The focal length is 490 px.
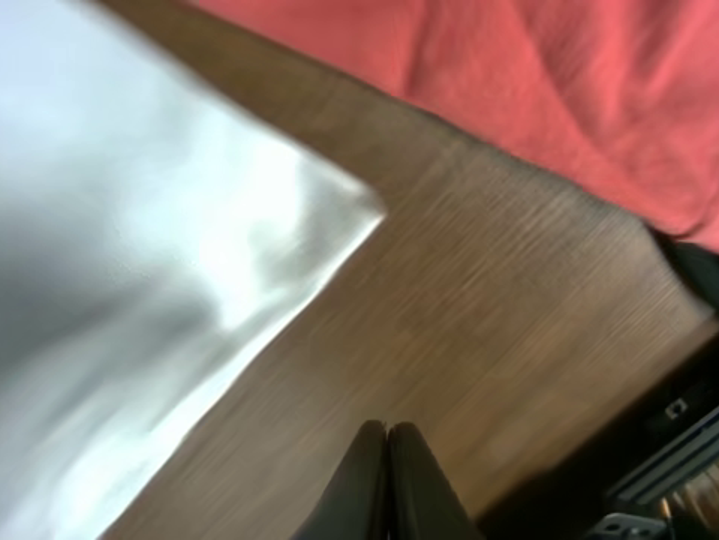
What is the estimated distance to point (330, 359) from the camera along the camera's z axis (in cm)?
14.7

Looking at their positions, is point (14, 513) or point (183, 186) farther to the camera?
point (14, 513)

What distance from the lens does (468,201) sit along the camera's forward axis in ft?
0.41

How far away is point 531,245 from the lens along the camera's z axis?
0.14 meters

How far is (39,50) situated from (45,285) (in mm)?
50

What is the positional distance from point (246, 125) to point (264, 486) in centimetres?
13.4

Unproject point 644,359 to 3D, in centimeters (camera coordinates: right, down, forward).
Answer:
(11.9, 3.7, 19.5)

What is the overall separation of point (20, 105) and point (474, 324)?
0.414 feet

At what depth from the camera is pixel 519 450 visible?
21.2cm

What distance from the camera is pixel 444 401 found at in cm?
17.6

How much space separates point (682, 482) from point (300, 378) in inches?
7.64

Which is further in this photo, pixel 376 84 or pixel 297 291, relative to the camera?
pixel 297 291

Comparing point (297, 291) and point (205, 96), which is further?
point (297, 291)

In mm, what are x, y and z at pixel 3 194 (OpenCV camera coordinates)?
(-68, -14, 96)

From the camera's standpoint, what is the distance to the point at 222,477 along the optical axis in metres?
0.17

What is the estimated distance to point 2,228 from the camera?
3.93 inches

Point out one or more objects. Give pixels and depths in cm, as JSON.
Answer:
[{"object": "red garment", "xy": [631, 104], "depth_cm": 10.0}]

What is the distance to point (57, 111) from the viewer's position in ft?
0.29
